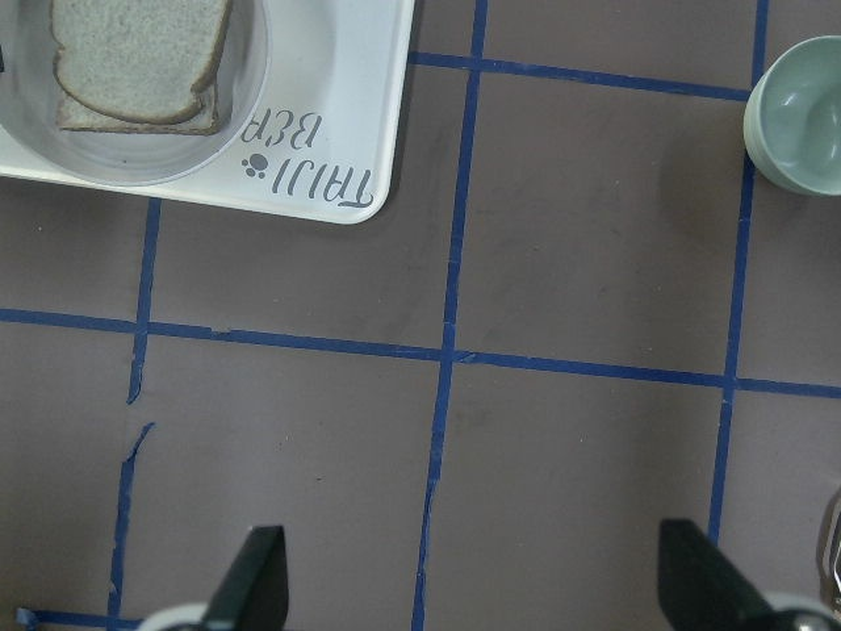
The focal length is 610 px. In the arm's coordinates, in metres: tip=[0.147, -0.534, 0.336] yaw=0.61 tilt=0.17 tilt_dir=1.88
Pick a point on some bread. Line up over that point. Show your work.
Bread: pixel (136, 59)
Going straight down, the gripper lands at: (419, 409)
Error right in the picture ≈ -0.190 m
Error up in the picture ≈ 0.251 m
Picture right, in the arm's axes = (cos(yaw), sin(yaw)) = (cos(0.61), sin(0.61)) = (0.820, 0.573)
Picture up, in the arm's axes = (-sin(yaw), cos(yaw)) = (-0.573, 0.820)
Move = error right × picture right + error up × picture up = -0.190 × (0.820, 0.573) + 0.251 × (-0.573, 0.820) = (-0.300, 0.097) m
Target = tip + move = (0.147, -0.534) + (-0.300, 0.097) = (-0.153, -0.437) m
Distance to move = √((-0.300)² + 0.097²) = 0.315 m
Lined up before moving (within 0.02 m)? 0.315 ≥ 0.02, so no
